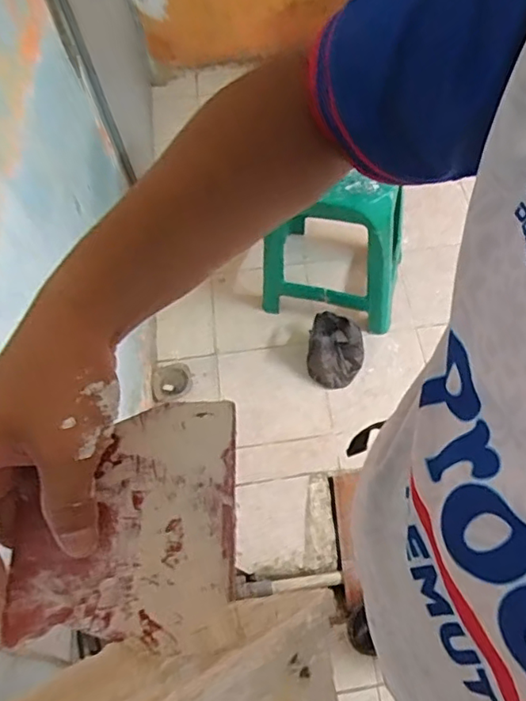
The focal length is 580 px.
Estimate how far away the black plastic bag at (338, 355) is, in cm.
163.3
